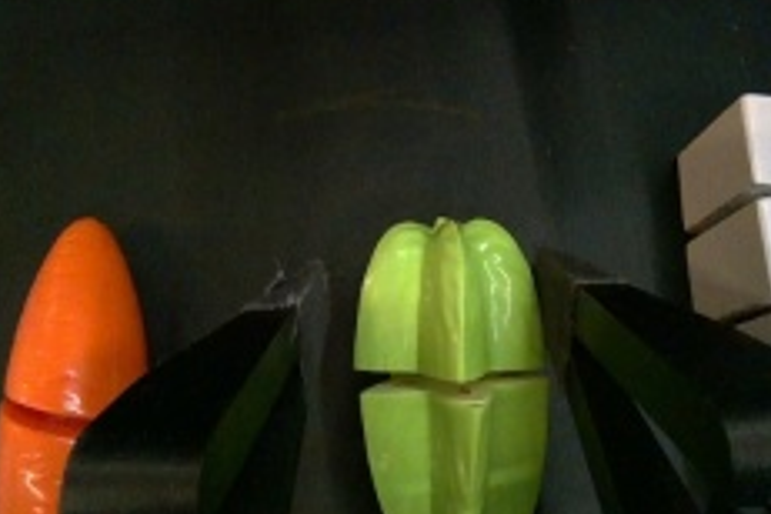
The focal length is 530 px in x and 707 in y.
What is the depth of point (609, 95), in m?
0.187
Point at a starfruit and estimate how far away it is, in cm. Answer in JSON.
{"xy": [455, 438], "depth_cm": 12.0}
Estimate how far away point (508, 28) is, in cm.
19.0
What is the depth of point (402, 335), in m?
0.130
